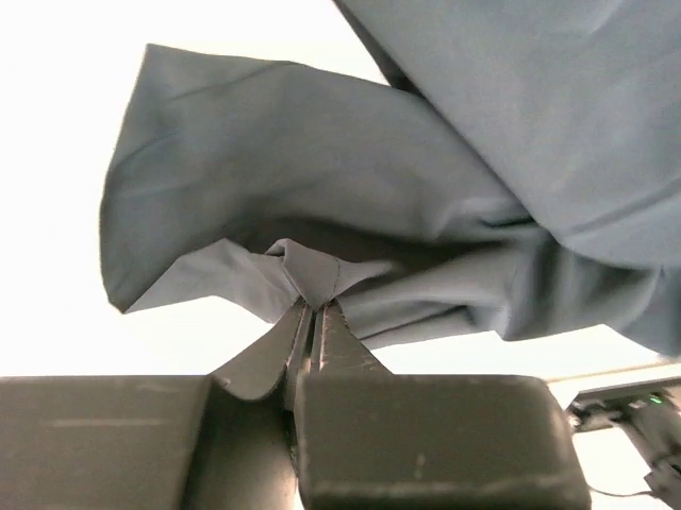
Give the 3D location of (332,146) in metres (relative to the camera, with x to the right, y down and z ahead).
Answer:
(0.000, -0.050, 0.184)

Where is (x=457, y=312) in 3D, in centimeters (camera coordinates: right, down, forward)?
(7.2, 3.1, 24.1)

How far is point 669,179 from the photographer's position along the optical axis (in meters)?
0.19

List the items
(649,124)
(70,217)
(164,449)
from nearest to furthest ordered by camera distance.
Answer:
(164,449)
(649,124)
(70,217)

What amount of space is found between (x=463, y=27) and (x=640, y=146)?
0.10 m

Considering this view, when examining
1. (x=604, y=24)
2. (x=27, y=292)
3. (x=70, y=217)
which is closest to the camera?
(x=604, y=24)

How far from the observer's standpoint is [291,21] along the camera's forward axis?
16.7cm

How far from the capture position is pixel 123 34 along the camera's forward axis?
0.16 meters

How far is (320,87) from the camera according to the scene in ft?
0.56

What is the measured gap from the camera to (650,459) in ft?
1.40

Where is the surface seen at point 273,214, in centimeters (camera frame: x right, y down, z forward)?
(-2.8, -2.2, 20.2)

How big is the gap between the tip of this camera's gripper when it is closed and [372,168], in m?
0.07

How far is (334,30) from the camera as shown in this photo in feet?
0.56

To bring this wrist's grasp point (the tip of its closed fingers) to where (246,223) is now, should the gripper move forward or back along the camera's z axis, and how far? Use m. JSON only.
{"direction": "forward", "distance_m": 0.053}

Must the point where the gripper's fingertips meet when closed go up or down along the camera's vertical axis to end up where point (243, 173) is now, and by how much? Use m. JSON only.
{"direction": "up", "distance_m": 0.055}

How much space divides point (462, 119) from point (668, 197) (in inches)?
4.47

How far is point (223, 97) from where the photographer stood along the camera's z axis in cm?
16.9

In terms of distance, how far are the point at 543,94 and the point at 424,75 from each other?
0.05 meters

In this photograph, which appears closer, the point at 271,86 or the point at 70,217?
the point at 271,86

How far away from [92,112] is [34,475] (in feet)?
0.61

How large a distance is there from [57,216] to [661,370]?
556 millimetres

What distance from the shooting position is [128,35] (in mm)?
162

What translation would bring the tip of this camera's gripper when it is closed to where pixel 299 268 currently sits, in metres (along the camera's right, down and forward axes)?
(-0.008, -0.013, 0.016)

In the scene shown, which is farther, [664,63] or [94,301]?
[94,301]

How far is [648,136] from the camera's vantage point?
18.4 centimetres

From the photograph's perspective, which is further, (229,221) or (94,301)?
(94,301)

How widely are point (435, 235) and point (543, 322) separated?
0.10m
